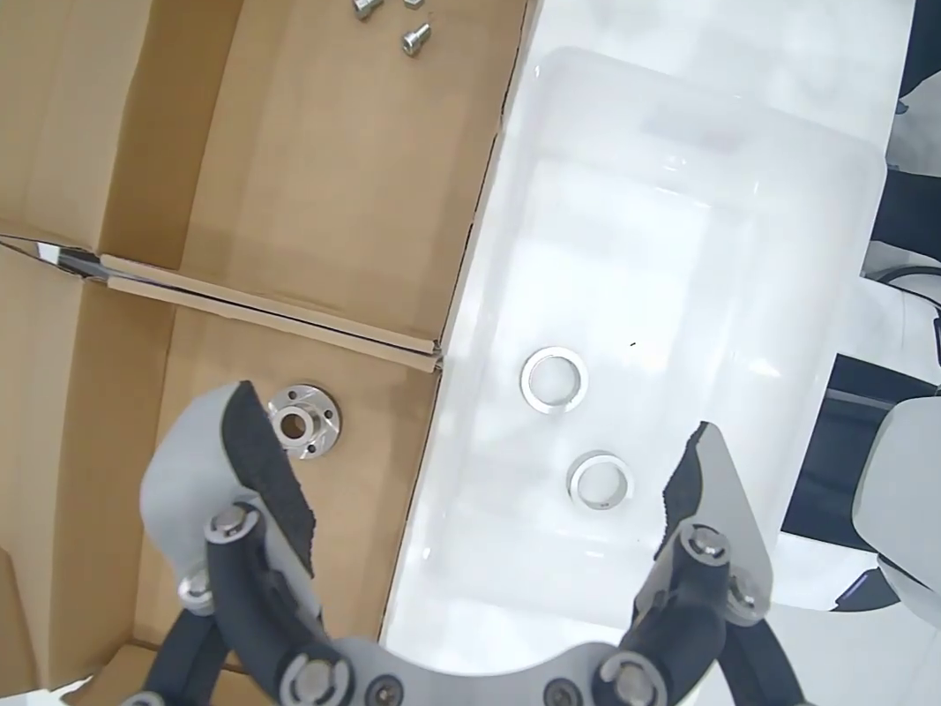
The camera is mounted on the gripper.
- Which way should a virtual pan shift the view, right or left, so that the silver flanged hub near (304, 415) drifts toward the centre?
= left
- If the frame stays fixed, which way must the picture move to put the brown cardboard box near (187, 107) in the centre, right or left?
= right
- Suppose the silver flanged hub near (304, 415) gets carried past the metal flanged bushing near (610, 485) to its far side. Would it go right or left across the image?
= right
